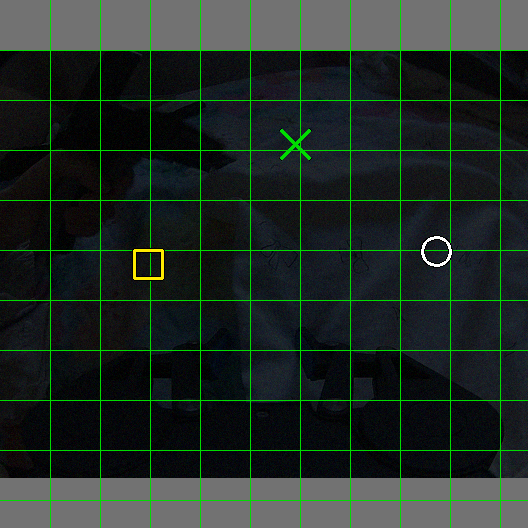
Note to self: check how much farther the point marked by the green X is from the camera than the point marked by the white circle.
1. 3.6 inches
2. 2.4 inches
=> 1.
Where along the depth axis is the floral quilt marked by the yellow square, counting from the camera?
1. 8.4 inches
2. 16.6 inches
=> 1.
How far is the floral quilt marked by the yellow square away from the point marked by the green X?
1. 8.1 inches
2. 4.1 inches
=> 1.
